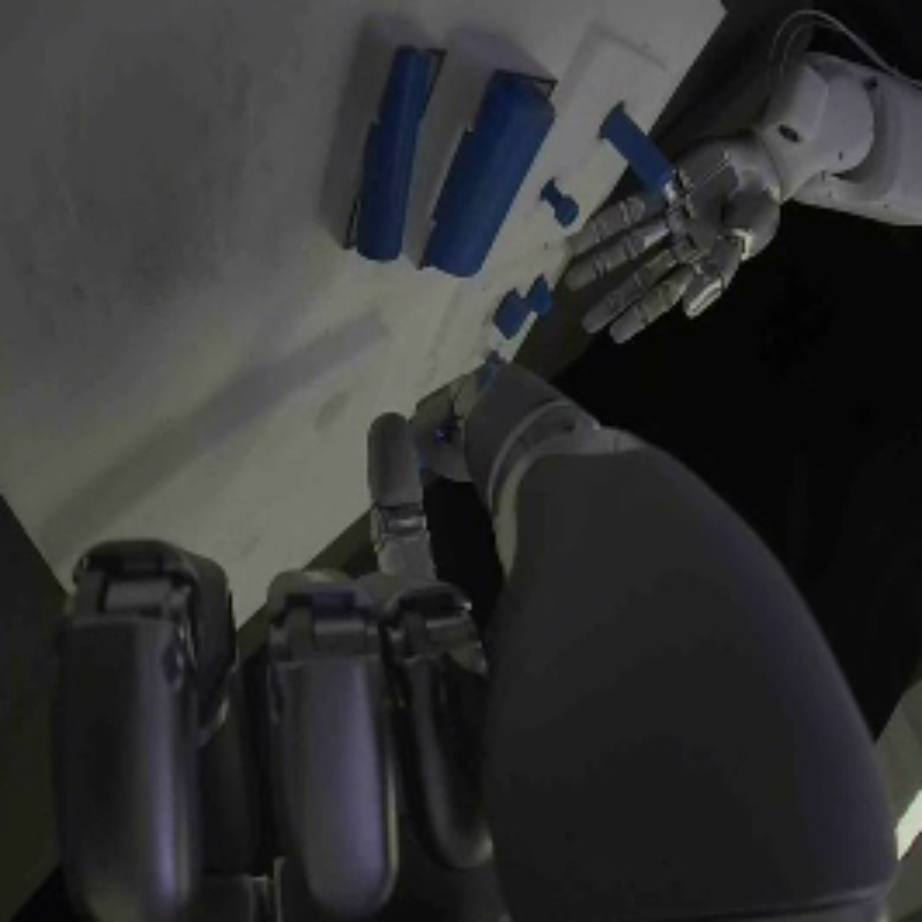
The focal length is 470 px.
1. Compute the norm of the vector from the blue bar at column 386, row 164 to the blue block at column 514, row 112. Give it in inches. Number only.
1.8
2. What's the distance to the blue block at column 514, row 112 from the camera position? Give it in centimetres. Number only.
13.2
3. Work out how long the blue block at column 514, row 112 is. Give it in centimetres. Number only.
7.0
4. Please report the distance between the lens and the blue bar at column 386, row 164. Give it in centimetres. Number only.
12.3
